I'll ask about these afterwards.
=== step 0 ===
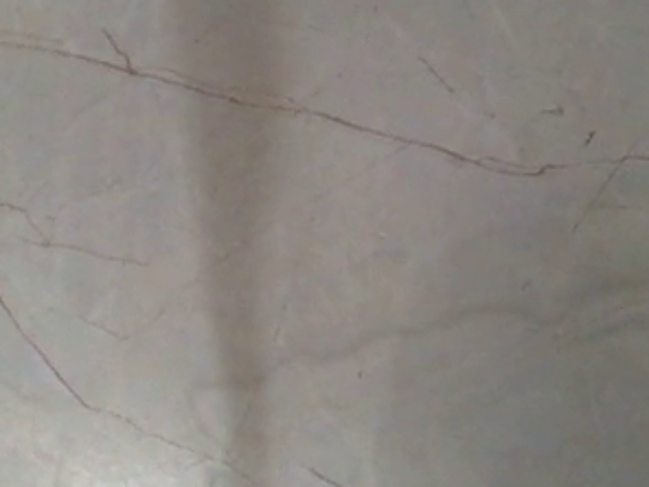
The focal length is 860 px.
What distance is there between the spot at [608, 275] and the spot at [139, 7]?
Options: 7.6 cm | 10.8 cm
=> 7.6 cm
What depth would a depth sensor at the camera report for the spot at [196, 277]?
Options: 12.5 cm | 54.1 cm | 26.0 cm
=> 12.5 cm
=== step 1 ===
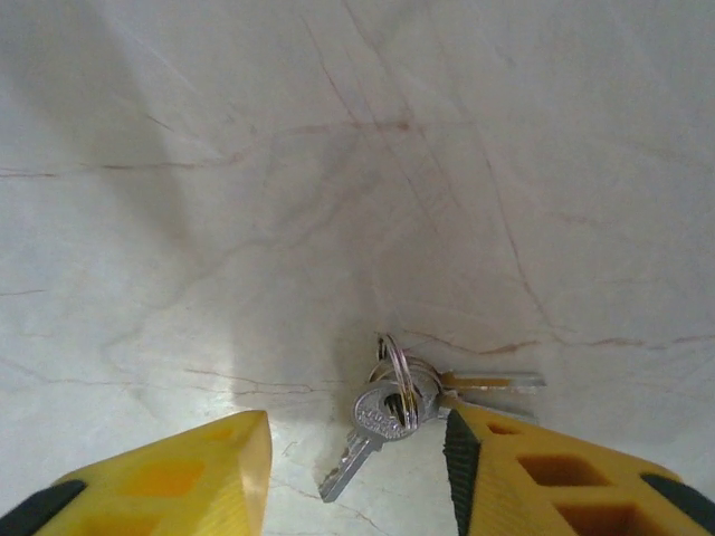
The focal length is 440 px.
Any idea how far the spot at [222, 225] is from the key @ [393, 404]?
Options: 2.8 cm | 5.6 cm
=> 5.6 cm
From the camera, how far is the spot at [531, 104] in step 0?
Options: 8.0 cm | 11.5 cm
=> 11.5 cm
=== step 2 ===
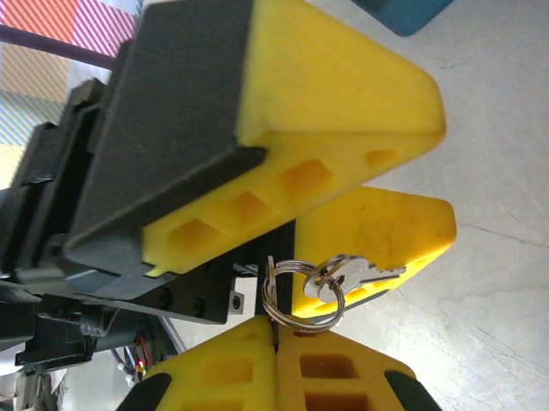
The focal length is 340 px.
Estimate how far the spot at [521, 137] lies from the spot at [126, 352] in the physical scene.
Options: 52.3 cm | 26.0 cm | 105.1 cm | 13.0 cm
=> 52.3 cm
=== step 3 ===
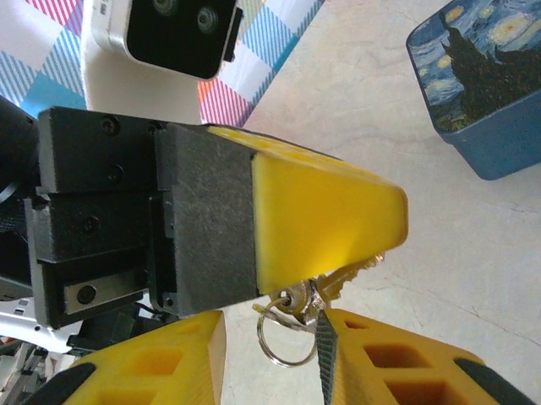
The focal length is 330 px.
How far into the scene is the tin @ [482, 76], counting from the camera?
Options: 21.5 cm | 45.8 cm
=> 21.5 cm
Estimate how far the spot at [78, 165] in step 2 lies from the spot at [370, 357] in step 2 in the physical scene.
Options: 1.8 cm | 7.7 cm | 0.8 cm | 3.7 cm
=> 7.7 cm
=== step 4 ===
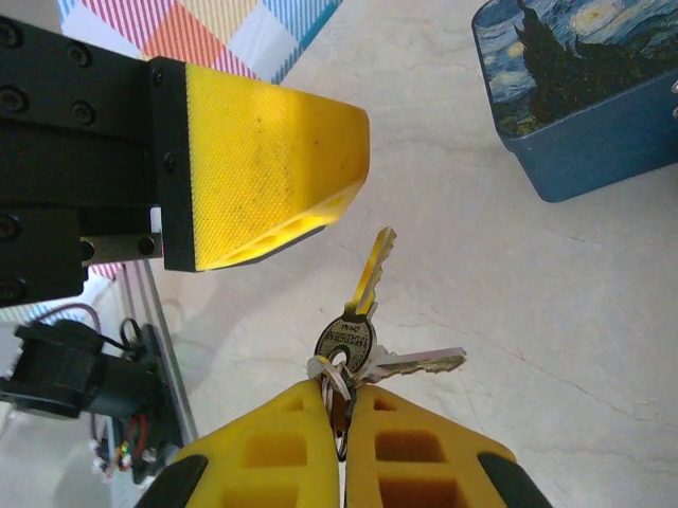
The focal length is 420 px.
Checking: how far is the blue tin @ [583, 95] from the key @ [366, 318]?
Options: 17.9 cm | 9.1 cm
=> 17.9 cm
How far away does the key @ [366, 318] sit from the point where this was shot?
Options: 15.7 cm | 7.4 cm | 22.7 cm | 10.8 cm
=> 10.8 cm
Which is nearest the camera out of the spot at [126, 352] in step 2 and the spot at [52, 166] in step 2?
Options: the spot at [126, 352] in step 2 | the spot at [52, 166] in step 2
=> the spot at [52, 166] in step 2
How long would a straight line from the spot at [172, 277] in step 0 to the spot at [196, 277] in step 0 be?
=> 0.4 cm
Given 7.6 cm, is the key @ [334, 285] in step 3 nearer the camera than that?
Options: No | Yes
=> No
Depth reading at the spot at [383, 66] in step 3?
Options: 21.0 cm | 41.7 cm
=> 41.7 cm
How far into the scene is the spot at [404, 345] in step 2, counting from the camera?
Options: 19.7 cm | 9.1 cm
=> 19.7 cm
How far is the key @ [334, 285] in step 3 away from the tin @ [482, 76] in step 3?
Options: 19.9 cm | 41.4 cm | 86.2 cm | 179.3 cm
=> 19.9 cm
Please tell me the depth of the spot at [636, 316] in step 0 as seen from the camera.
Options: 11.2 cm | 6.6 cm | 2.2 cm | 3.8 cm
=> 11.2 cm
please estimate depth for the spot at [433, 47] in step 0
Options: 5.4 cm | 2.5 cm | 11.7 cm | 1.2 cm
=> 11.7 cm
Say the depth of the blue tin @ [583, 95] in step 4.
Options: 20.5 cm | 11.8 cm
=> 20.5 cm
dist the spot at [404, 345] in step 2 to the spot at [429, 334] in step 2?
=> 1.8 cm
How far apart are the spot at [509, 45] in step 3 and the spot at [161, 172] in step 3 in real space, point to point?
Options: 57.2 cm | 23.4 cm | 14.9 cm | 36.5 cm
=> 23.4 cm
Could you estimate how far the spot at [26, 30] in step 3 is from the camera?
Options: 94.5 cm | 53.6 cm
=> 53.6 cm
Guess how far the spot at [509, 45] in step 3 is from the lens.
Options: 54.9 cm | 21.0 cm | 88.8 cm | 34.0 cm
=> 21.0 cm
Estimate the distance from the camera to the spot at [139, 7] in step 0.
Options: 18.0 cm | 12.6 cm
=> 12.6 cm
